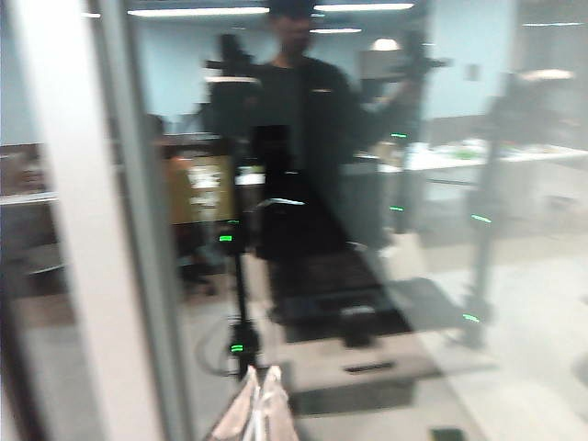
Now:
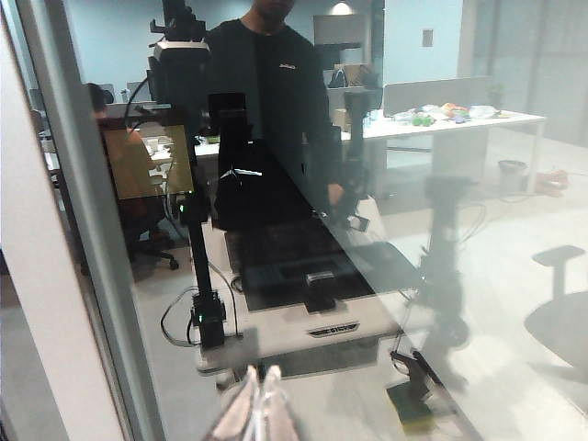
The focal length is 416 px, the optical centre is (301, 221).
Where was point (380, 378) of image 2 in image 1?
[417, 422]
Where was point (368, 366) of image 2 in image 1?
[405, 408]
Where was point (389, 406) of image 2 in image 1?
out of view
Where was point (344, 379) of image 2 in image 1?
[380, 421]
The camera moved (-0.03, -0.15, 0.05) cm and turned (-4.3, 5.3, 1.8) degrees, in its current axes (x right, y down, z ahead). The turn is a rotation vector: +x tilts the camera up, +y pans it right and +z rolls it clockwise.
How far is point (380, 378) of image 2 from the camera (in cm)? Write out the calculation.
Same point in image 1: (417, 422)
Lens distortion: small
With the camera's turn undone = (417, 422) rotated by (4.3, -5.3, -1.8) degrees = (379, 378)
Parallax in x = 379 − 380 = -1 px, too small to triangulate
Estimated depth ≈ 98.9 cm
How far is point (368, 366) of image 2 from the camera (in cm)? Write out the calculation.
Same point in image 1: (405, 408)
Lens distortion: small
With the camera's turn undone = (405, 408) rotated by (4.3, -5.3, -1.8) degrees = (368, 366)
Parallax in x = 368 − 368 = 0 px, too small to triangulate
Estimated depth ≈ 102.4 cm
